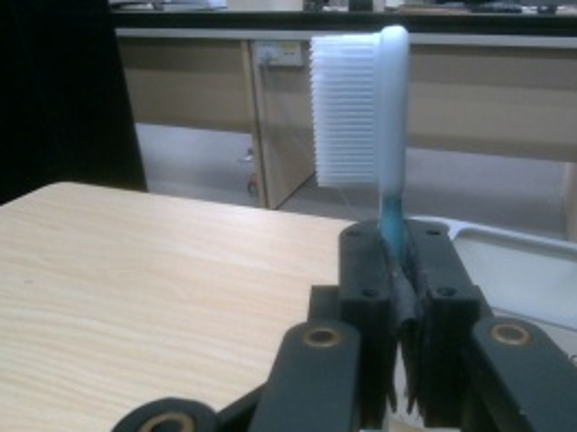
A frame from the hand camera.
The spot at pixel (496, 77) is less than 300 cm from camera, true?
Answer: yes
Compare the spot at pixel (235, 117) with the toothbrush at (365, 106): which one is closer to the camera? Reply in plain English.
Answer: The toothbrush at (365, 106) is the nearer one.
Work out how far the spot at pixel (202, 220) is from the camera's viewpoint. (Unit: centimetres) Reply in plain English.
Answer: Approximately 56.4 cm.
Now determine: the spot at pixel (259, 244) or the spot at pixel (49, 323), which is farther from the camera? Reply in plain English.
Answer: The spot at pixel (259, 244), by depth.
